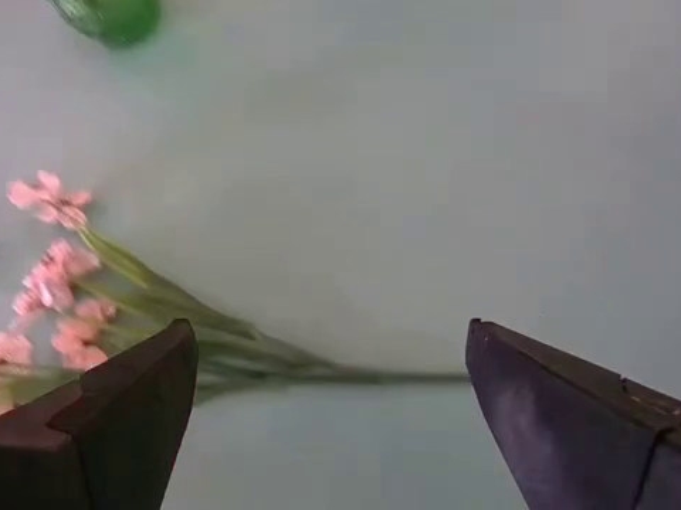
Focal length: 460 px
(1) From the wrist camera view, how far is the green vase at x=124, y=23 from the fingertips?
A) 0.176 m
B) 0.296 m
Solution: B
